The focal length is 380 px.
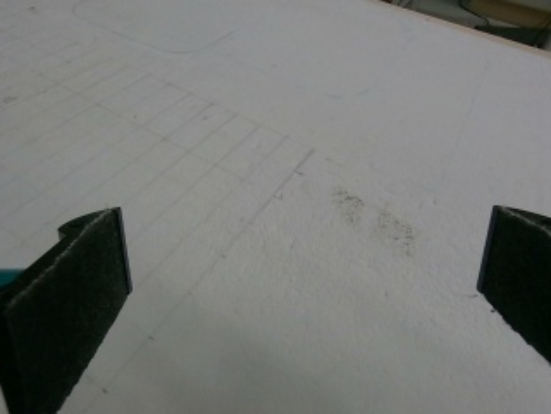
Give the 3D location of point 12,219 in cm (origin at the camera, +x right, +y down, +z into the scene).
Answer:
(-12.7, 0.6, 17.5)

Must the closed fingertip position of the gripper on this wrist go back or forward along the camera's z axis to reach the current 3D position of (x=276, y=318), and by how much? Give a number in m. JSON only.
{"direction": "forward", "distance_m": 0.045}

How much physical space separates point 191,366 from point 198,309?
2.3 centimetres

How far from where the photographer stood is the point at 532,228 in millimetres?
79

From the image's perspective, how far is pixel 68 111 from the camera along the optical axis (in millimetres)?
233

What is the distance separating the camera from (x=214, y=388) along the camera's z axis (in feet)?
0.448

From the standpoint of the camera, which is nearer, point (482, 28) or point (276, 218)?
point (276, 218)

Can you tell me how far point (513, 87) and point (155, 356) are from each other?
0.335 metres

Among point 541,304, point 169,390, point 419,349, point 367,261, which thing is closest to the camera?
point 541,304

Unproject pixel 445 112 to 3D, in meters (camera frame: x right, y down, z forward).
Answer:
(0.123, -0.068, 0.276)

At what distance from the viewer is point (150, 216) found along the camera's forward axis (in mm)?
186

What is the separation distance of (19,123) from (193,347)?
0.179 metres

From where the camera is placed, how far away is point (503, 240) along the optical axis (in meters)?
0.087

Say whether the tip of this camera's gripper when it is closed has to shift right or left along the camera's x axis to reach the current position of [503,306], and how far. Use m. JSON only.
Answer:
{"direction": "right", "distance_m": 0.048}

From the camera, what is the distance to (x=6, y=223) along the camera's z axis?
0.568 ft

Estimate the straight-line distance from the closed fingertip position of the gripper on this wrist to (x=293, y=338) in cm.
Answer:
6.2

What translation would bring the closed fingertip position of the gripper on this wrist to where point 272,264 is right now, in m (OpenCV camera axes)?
(-0.006, 0.020, 0.062)

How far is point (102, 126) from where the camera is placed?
0.743 ft

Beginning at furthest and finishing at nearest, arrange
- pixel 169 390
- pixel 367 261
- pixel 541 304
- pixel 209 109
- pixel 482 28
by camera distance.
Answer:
1. pixel 482 28
2. pixel 209 109
3. pixel 367 261
4. pixel 169 390
5. pixel 541 304

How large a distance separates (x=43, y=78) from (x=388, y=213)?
9.71 inches

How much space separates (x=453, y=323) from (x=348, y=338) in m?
0.049

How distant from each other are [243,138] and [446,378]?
164 millimetres

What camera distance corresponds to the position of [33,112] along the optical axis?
0.229 m

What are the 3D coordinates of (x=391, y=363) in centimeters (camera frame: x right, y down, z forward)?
(4.6, 6.2, 15.0)

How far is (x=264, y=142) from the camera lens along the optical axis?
0.232 m

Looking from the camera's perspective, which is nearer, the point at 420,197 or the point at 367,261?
the point at 367,261

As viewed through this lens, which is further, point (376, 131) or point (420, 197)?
point (376, 131)
